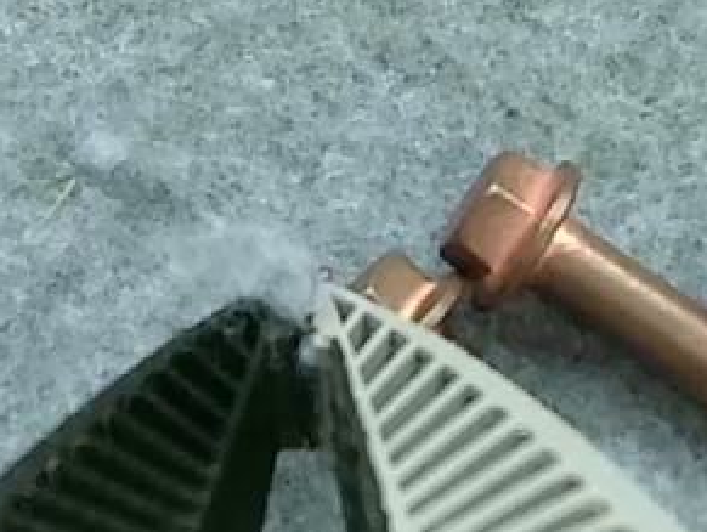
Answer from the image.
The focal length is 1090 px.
- How far apart are the bolt at pixel (x=409, y=290) and the spot at pixel (x=421, y=244) in real space, point to point? I need it in cm. Format: JSON
- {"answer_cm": 1.1}
- How far apart are the spot at pixel (x=13, y=489) and the spot at pixel (x=569, y=312) in real space, point to point? I need it in cm. Format: JSON
- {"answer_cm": 7.0}
- How far apart are the spot at pixel (x=44, y=185) and the spot at pixel (x=336, y=365) in real space, point to point? I need it in cm. Format: JSON
- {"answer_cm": 5.1}
- How far apart are the spot at pixel (x=406, y=309) and the spot at pixel (x=120, y=15) in real space, point to point? I need it in cm. Format: JSON
- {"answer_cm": 5.4}
- If you measured from the camera, would the spot at pixel (x=13, y=489) or the spot at pixel (x=406, y=309) be closer? Format: JSON
- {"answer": "spot at pixel (x=13, y=489)"}
- Judge whether the bolt at pixel (x=409, y=290) lies more than 30 cm away from the camera. Format: JSON
- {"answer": false}
